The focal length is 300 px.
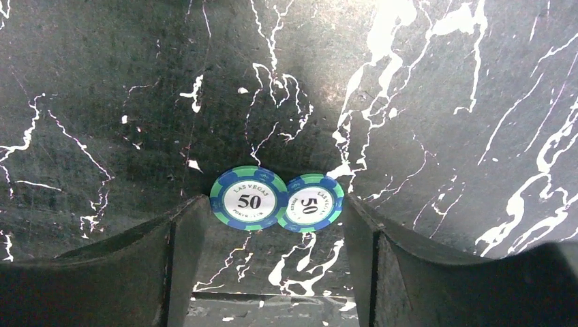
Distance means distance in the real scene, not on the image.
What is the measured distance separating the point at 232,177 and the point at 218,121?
0.027 m

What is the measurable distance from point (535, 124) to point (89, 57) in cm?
21.8

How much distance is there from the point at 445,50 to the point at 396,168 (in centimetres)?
6.3

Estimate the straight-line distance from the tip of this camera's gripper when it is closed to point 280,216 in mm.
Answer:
13

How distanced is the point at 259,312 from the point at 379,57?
191 millimetres

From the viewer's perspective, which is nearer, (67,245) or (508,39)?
(508,39)

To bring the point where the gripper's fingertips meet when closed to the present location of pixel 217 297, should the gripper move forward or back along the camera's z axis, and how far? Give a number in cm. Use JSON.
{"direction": "forward", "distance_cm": 5.1}

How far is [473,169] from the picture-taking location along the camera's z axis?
173mm

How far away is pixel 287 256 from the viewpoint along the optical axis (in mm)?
187

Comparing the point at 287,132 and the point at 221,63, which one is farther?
the point at 287,132

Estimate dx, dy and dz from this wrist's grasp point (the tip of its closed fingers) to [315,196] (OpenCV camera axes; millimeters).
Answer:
(22, -1, 10)

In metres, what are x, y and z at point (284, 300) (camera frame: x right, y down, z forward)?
(-0.004, 0.098, 0.216)

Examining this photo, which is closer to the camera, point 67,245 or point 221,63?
point 221,63

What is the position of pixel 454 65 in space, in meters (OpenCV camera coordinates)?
(0.076, -0.046, 0.134)

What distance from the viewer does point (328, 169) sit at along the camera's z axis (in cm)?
15.5

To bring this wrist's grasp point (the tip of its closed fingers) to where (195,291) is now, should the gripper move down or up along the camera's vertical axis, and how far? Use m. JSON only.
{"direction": "down", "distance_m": 0.064}

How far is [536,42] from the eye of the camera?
13.5 centimetres

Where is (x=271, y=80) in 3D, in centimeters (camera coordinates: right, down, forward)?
(-0.7, -3.6, 12.4)

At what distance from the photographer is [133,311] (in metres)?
0.077

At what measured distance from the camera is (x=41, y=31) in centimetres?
10.1

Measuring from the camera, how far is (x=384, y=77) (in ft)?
0.432

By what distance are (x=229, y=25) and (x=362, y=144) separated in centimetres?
8.3

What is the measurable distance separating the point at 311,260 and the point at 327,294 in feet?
0.147

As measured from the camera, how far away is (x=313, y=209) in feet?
0.540

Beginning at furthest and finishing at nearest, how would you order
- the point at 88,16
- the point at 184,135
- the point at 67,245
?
the point at 67,245 > the point at 184,135 > the point at 88,16

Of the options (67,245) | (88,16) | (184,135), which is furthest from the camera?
(67,245)

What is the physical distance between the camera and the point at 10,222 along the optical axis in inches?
5.48
